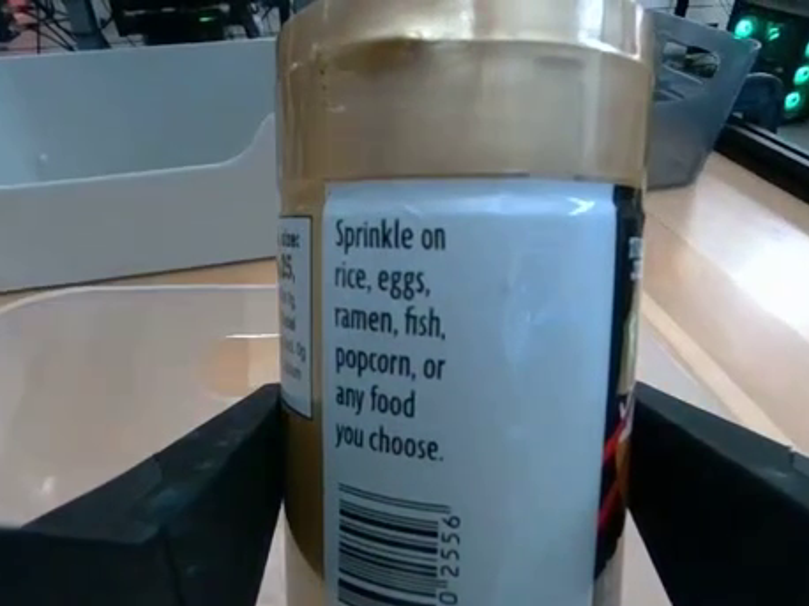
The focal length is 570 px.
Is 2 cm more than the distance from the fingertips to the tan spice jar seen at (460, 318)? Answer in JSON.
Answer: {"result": false}
